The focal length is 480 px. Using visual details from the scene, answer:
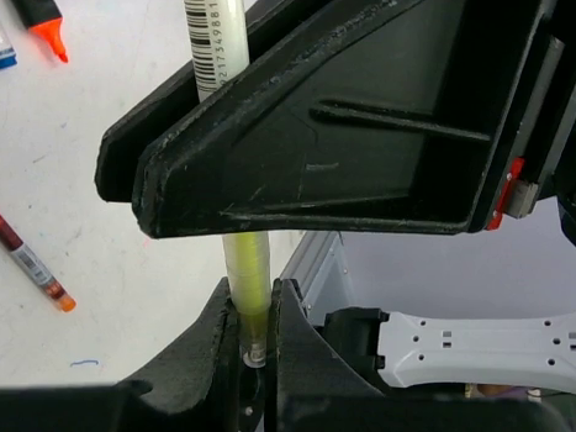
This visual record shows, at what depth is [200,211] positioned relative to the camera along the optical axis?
0.08m

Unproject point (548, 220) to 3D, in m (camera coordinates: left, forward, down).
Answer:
(-0.381, 0.697, 0.006)

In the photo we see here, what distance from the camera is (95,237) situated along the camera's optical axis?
0.36 m

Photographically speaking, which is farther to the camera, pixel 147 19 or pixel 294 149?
pixel 147 19

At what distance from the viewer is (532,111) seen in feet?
0.36

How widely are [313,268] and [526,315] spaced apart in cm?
37.1

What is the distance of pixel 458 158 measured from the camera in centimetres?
11.3

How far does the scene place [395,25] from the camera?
0.10 m

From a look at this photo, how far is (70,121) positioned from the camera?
340 mm

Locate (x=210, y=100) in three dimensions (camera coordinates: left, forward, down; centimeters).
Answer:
(1.3, 8.0, -1.9)

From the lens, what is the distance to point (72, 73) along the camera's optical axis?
34.3 centimetres

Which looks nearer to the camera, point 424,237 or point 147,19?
point 147,19

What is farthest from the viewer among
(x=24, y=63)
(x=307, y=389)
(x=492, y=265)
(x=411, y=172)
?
(x=492, y=265)

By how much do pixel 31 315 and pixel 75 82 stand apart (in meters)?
0.17

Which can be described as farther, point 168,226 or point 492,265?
point 492,265

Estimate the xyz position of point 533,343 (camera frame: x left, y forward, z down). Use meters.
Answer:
(-0.213, 0.415, 0.111)

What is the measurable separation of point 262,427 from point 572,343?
0.33m

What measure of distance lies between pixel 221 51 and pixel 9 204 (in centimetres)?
27.0

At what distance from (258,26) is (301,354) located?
61mm

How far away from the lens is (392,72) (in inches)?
3.91

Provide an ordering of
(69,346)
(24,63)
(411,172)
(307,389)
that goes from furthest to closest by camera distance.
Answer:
(69,346)
(24,63)
(411,172)
(307,389)

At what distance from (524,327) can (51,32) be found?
44.6cm

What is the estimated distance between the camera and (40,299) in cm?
31.2
